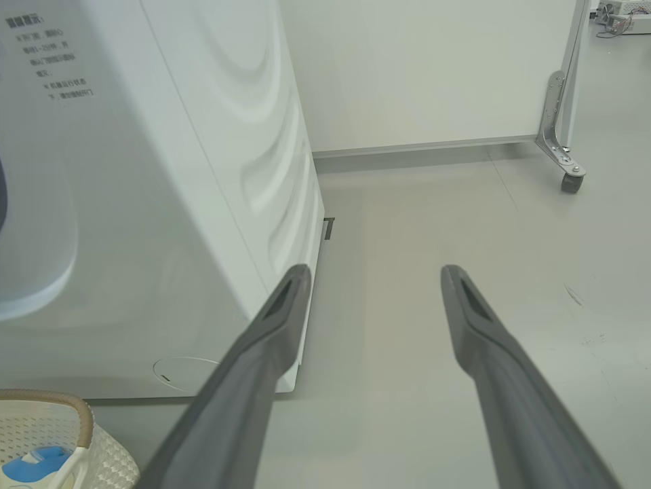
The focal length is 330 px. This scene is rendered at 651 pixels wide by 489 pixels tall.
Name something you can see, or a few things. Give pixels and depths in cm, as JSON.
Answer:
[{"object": "castor", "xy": [569, 180], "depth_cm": 72.0}]

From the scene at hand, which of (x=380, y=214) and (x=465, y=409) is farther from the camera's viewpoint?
(x=380, y=214)

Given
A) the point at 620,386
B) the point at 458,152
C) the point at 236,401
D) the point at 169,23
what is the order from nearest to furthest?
the point at 236,401 < the point at 169,23 < the point at 620,386 < the point at 458,152

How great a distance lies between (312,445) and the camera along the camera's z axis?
0.415 meters

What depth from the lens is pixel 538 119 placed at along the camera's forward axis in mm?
802

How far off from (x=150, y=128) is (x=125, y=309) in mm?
198

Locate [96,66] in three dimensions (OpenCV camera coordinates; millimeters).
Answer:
(-129, -100, 203)

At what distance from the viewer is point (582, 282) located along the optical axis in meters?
0.533

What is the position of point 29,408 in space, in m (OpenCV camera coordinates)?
(-0.347, 0.192, 0.395)

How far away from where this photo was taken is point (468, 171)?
35.76 inches

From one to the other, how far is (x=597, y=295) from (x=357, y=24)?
70.9cm

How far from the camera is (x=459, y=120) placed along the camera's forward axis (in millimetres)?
824

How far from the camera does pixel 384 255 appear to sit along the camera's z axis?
27.18 inches

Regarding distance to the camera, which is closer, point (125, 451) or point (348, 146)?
point (125, 451)

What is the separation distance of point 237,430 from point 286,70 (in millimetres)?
615

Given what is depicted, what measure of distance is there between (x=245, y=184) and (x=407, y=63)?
0.591m

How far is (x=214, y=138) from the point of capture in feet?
1.022

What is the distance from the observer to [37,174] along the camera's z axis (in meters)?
0.270
